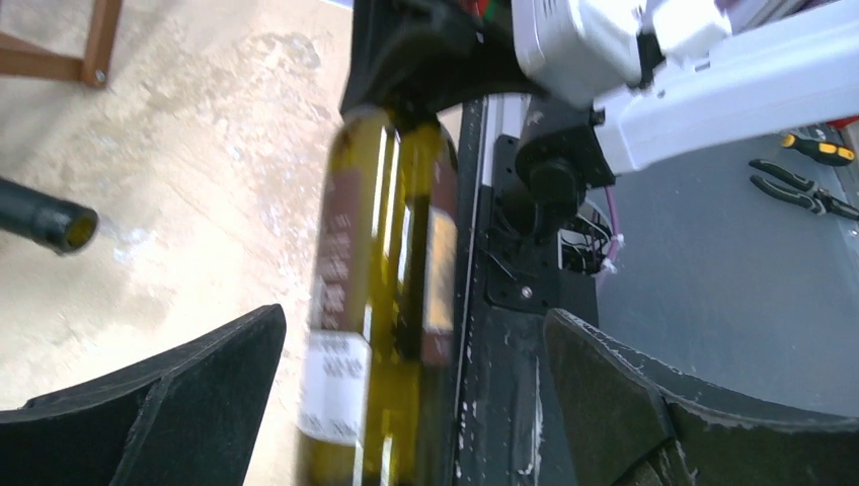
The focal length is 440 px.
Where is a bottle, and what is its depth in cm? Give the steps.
Location: (377, 359)
Opposite edges: (312, 296), (452, 300)
Apparent size = sqrt((452 - 312)^2 + (300 - 296)^2) = 140 px
Actual size: about 6.7 cm
Depth = focal length * actual size / apparent size = 440 * 6.7 / 140 = 21.1 cm
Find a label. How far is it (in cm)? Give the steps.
Location: (338, 349)
Opposite edges: (329, 441), (340, 331)
Apparent size = sqrt((340 - 329)^2 + (441 - 331)^2) = 111 px
Actual size: about 4.6 cm
Depth = focal length * actual size / apparent size = 440 * 4.6 / 111 = 18.2 cm
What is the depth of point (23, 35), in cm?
38.3
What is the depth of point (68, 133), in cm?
35.5
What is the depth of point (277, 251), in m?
0.359
